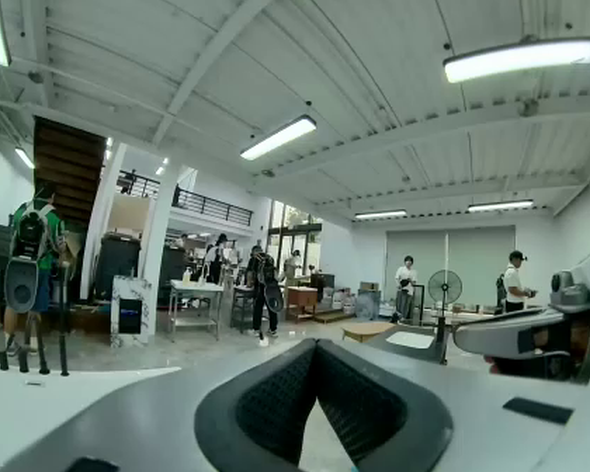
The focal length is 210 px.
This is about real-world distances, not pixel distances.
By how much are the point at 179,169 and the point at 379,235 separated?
15.103 feet

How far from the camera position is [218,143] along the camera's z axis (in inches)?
119.27

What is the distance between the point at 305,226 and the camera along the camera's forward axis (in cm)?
553.5

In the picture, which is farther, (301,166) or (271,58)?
(301,166)

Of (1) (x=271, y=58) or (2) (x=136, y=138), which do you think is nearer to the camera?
(1) (x=271, y=58)

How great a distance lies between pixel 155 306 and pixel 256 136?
9.157 ft

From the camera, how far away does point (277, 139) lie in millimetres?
2249

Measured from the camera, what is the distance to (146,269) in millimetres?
2672

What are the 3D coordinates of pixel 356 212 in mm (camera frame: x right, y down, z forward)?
(1466, -564, 4927)

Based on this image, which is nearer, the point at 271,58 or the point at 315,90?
the point at 271,58

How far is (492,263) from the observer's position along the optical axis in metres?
3.774

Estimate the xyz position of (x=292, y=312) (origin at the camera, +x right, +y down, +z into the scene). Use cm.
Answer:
(-6.0, 173.1, 460.8)

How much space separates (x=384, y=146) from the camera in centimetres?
223.8

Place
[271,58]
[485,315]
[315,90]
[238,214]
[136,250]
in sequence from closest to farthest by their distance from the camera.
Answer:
[271,58] < [315,90] < [136,250] < [485,315] < [238,214]

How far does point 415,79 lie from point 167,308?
432.3 cm

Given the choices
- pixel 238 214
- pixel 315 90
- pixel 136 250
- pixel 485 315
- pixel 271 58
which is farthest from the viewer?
pixel 238 214

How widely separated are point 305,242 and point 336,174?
2.259 metres

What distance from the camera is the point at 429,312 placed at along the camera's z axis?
4486 mm

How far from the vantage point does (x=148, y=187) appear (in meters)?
7.089

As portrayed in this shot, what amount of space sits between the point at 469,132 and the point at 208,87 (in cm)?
297.4

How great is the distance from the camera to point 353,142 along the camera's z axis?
253.9cm

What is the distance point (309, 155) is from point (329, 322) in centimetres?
366.2

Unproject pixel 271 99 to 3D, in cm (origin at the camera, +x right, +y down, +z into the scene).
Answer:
(-26.5, -146.2, 203.7)
